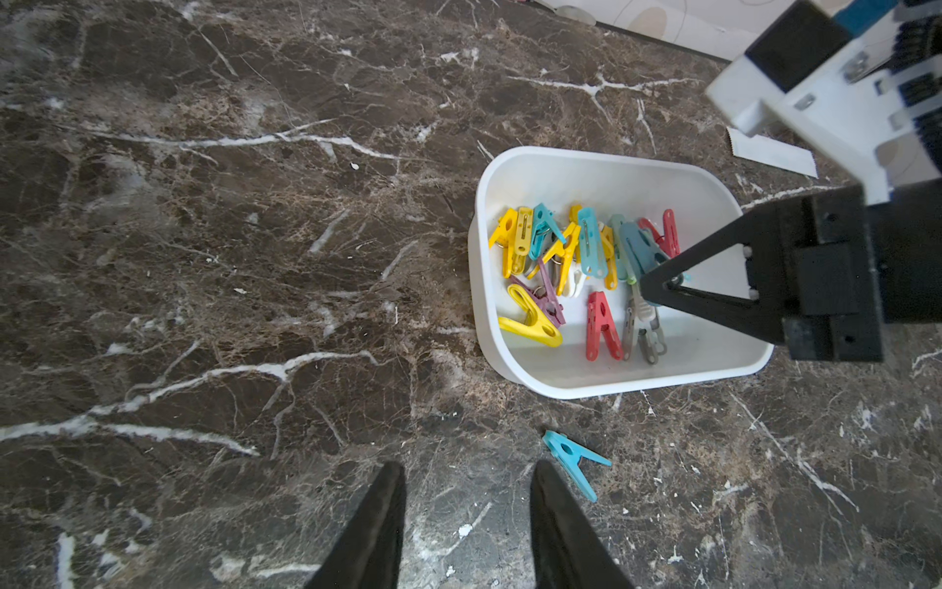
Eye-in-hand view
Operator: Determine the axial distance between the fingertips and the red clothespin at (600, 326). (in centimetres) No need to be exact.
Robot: 17 centimetres
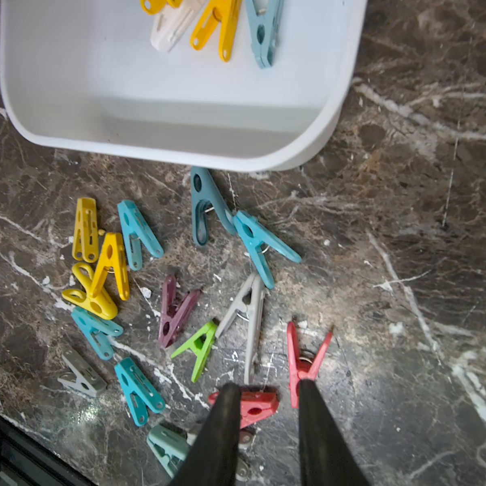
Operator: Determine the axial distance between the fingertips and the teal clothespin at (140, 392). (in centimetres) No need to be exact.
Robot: 9 centimetres
